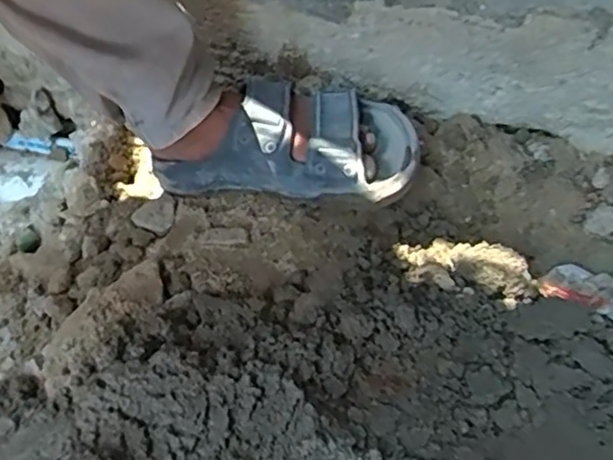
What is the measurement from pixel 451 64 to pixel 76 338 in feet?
1.327

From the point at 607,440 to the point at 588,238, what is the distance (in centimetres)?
18.9

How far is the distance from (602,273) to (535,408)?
0.144 metres

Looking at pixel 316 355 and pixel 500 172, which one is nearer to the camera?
pixel 316 355

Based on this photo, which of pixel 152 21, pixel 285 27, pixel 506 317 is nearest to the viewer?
pixel 152 21

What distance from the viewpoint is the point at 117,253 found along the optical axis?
609 millimetres

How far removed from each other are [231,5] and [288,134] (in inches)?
5.41

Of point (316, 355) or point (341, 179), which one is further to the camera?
point (341, 179)

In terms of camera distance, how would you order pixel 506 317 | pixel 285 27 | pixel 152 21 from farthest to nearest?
pixel 285 27
pixel 506 317
pixel 152 21

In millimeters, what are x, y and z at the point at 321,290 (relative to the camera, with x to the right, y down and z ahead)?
(13, 53, 554)

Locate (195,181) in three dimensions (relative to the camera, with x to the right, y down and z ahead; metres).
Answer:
(-0.106, -0.047, 0.611)

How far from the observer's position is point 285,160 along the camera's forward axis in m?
0.564

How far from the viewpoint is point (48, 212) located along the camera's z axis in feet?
2.295

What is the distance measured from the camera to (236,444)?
17.52 inches

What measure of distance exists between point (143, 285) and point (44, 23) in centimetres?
22.8

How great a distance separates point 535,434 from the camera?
476 millimetres

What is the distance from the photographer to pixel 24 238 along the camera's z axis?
0.690m

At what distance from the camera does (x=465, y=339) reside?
54.7 cm

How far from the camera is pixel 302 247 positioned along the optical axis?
581mm

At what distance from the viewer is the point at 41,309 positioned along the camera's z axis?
0.594 m

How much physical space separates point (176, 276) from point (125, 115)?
147mm

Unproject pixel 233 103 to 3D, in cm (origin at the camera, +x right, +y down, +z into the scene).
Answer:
(-6.3, -11.0, 55.6)
